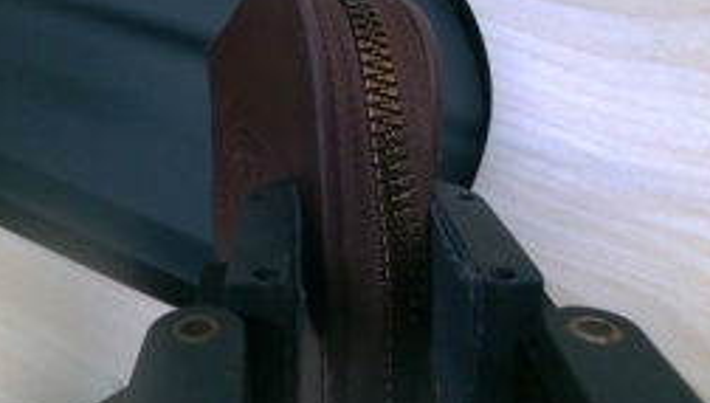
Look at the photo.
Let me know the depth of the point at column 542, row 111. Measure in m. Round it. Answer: 0.22 meters
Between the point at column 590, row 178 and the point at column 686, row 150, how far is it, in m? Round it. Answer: 0.03 meters
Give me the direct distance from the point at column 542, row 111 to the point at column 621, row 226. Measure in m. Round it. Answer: 0.05 meters
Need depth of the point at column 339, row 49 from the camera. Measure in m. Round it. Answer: 0.10 meters
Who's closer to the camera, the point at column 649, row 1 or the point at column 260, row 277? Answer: The point at column 260, row 277
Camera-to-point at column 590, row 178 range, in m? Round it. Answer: 0.22 meters
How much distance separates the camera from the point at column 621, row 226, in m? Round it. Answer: 0.22 meters
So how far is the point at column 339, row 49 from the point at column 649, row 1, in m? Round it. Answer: 0.15 meters
